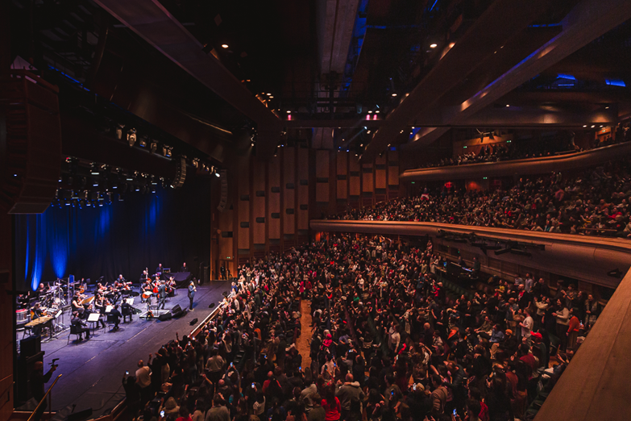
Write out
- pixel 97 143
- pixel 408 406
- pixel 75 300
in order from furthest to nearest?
1. pixel 75 300
2. pixel 97 143
3. pixel 408 406

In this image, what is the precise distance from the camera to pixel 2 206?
5.28m

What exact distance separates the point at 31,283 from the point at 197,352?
426 inches

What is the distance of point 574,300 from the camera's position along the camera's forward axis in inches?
333

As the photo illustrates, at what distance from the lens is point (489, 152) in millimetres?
20136

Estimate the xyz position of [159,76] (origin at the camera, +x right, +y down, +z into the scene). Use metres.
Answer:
(-4.86, -4.16, 11.39)

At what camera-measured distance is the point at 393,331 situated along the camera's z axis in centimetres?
790

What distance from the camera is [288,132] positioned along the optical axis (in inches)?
936

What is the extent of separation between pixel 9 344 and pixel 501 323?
992 cm

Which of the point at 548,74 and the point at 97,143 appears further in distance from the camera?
the point at 548,74

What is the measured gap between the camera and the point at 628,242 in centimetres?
784

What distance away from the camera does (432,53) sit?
9.16m

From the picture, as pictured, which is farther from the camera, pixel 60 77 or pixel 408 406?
pixel 60 77

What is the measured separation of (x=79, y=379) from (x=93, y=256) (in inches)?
449

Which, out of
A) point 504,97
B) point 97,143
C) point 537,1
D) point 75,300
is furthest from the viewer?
point 504,97

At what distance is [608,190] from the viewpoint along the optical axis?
1071cm

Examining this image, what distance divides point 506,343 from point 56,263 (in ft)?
57.7

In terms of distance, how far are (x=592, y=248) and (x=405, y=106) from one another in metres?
6.46

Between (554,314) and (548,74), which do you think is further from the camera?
(548,74)

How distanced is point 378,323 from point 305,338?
9.79ft

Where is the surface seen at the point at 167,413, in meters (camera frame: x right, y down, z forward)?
(-2.25, 3.08, 5.53)

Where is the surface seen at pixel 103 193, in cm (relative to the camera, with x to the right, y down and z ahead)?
(-890, -69, 1526)

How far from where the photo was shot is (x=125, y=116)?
35.9ft
